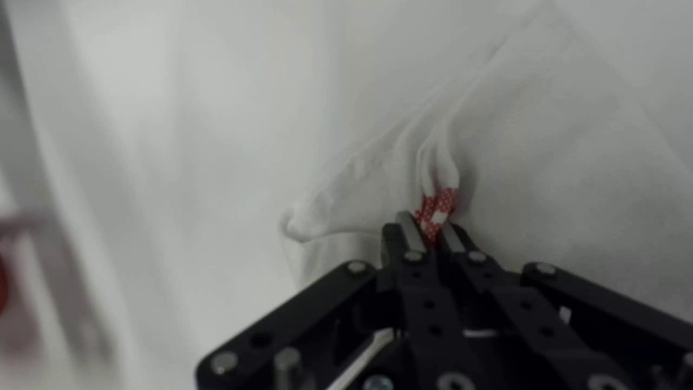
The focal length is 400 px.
Input: Measure how far the white towel near 562,162 and pixel 461,28 are from each other. Give it in metres. No need to be exact.
Output: 0.07
Input: Give me the range from the camera to the white towel near 562,162. Give it in metres. No need to be exact.
Output: 0.16
Input: Depth to pixel 96,46, please. Give it in metres. No need to be exact.
Output: 0.18
Input: Is pixel 279,164 in excess of 0.5 m from the lens? Return a boolean.
Output: False
Input: Determine whether pixel 461,28 is located at a distance greater than 0.11 m from the camera. Return a boolean.
Output: True
Input: What is the distance between the camera and pixel 95,135? Give it in metres. No need to be exact.
Output: 0.19
Input: What distance separates pixel 521,249 from the camera? Give it in metres. No need to be exact.
Output: 0.17
Input: distance from camera to pixel 119,125? Give it in metres. No need to be exact.
Output: 0.19
